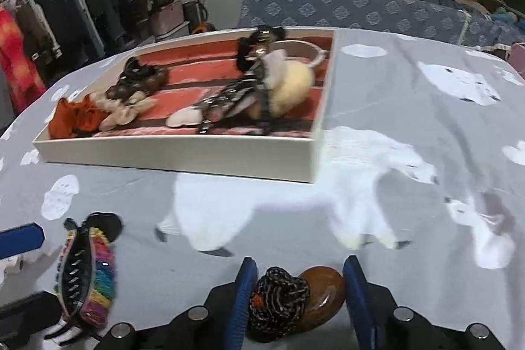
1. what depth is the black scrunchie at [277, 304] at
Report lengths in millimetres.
100 millimetres
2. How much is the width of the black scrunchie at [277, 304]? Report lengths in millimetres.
21 millimetres
